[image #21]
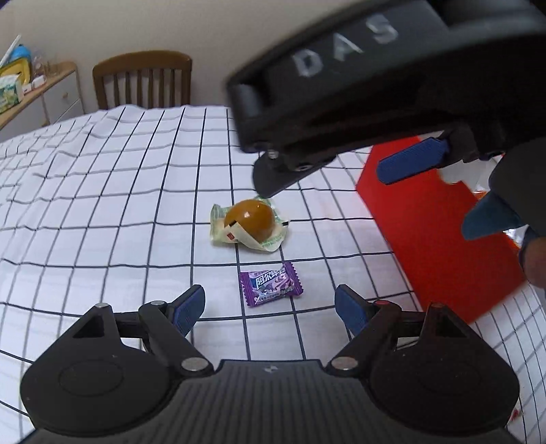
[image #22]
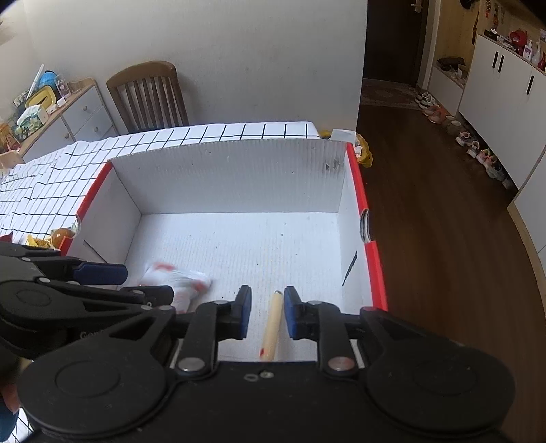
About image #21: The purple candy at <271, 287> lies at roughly 18 cm from the camera.
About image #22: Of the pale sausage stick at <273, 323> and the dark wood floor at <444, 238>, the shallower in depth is the pale sausage stick.
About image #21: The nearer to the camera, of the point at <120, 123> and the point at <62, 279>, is the point at <62, 279>.
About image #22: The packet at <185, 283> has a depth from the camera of 23 cm.
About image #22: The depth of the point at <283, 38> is 79 cm.
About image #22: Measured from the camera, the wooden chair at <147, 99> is 98 cm away.
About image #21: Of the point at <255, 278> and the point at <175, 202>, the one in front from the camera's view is the point at <255, 278>.
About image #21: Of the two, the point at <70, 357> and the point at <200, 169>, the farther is the point at <200, 169>.
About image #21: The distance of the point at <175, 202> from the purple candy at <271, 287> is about 13 cm.
